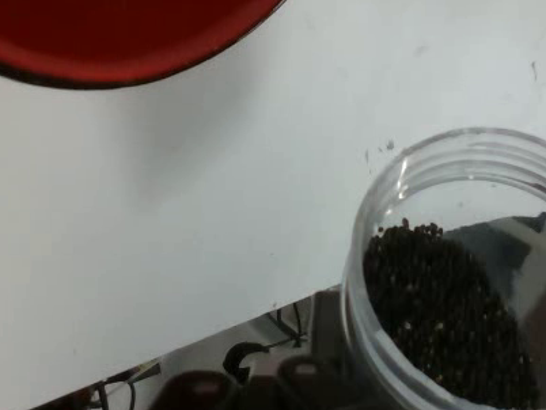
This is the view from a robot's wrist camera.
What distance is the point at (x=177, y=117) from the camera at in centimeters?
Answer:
33.9
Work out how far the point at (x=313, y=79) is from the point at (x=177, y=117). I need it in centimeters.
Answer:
7.7
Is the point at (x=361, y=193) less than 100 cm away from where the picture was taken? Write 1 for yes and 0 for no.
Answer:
1
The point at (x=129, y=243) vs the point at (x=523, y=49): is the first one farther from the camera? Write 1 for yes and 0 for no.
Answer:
0
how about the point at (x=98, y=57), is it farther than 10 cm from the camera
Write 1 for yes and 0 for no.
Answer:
1
